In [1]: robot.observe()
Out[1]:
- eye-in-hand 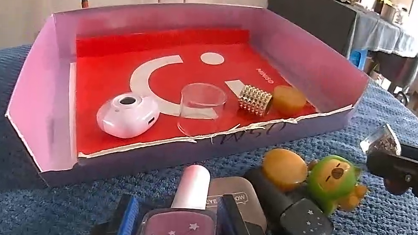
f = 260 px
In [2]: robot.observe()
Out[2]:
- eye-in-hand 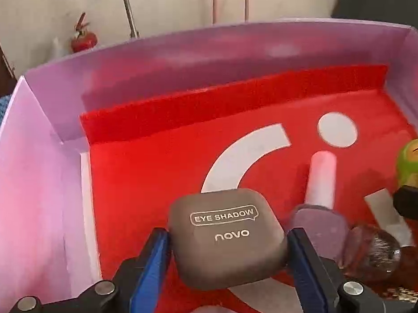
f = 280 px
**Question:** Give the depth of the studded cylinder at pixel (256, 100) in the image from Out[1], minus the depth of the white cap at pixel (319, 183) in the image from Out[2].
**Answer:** 8.9 cm

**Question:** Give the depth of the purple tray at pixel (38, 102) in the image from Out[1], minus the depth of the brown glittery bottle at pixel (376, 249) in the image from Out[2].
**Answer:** 6.9 cm

